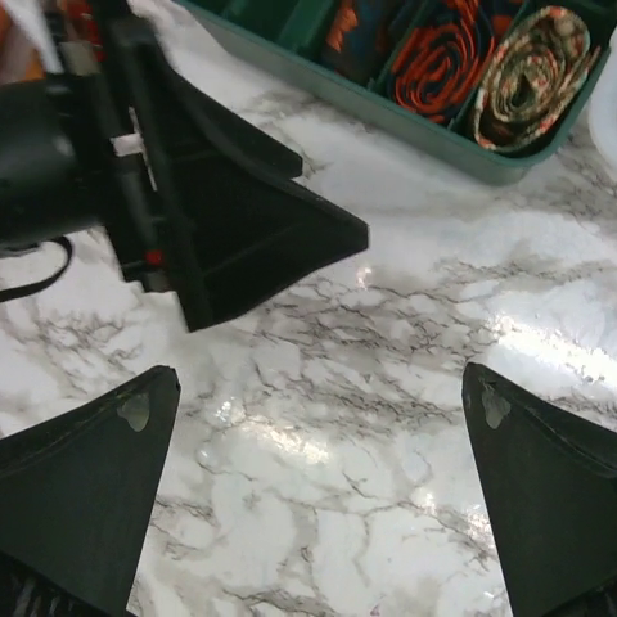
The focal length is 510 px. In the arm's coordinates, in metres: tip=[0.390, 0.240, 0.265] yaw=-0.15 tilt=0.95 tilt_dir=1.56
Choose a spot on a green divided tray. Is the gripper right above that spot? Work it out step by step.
Green divided tray: at (296, 31)
Going straight down, the gripper lands at: (391, 355)
Offset right in the picture ≈ -0.066 m
Offset up in the picture ≈ 0.256 m
Picture right, in the arm's axes = (cos(yaw), sin(yaw)) = (cos(-0.15), sin(-0.15)) = (0.989, -0.149)
Picture up, in the arm's axes = (-sin(yaw), cos(yaw)) = (0.149, 0.989)
Move = offset right * picture right + offset up * picture up = -0.066 * (0.989, -0.149) + 0.256 * (0.149, 0.989) = (-0.027, 0.263) m
Goal = tip + move = (0.390, 0.240) + (-0.027, 0.263) = (0.363, 0.503) m
Distance to move = sqrt((-0.027)^2 + 0.263^2) = 0.264 m
Lined up (within 0.02 m)? 0.264 >= 0.02, so no
